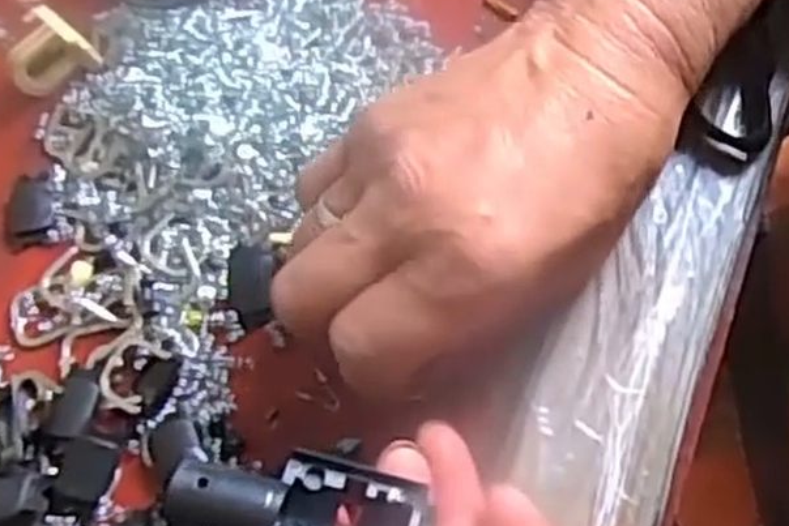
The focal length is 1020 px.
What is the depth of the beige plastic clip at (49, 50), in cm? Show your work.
Edge pixels: (29, 9), (100, 68)
True size ≈ 2.9 cm
Apparent size = √((100 − 29)² + (68 − 9)²) = 92 px
Distance = focal length × true size / apparent size = 1020 × 2.9 / 92 = 32.2 cm
